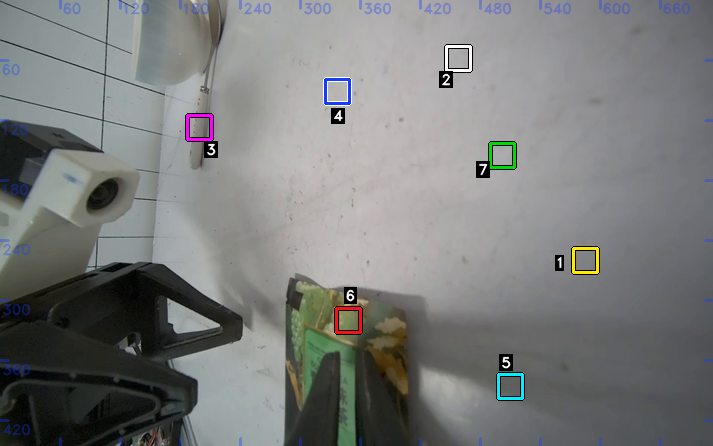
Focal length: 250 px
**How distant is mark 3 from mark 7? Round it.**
about 32 cm

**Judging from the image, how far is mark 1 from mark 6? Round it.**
about 8 cm

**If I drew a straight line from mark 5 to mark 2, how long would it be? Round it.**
about 9 cm

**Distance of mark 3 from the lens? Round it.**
about 29 cm

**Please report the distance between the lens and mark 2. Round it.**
about 8 cm

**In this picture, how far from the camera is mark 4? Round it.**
about 12 cm

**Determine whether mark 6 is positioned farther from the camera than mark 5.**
yes

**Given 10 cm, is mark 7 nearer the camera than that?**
yes

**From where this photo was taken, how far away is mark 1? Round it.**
about 6 cm

